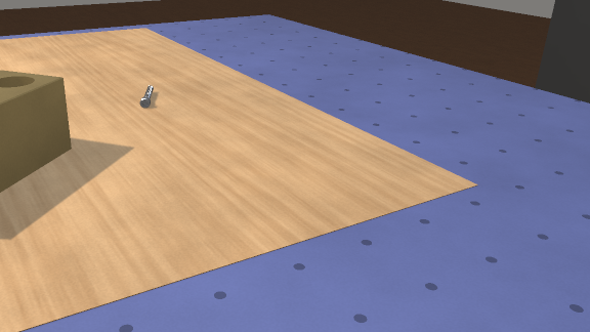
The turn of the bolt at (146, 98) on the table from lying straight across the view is 83 degrees.
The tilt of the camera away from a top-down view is 66 degrees.
